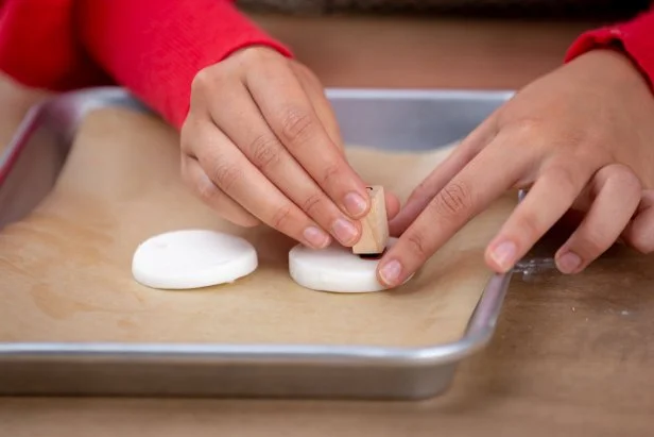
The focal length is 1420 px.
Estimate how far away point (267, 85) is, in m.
0.731
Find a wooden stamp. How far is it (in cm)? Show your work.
Location: (374, 225)
Edge pixels: (368, 254), (380, 186)
Apparent size = sqrt((380 - 368)**2 + (254 - 186)**2) = 69 px
True size ~ 3.3 cm
Distance = focal length * true size / apparent size = 1420 * 3.3 / 69 = 67.9 cm
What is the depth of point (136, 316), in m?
0.665
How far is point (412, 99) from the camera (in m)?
0.874
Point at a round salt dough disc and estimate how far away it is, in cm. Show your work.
Location: (192, 259)
Edge pixels: (132, 264), (256, 255)
Apparent size = sqrt((256 - 132)**2 + (264 - 255)**2) = 124 px
True size ~ 6.1 cm
Distance = focal length * true size / apparent size = 1420 * 6.1 / 124 = 69.9 cm
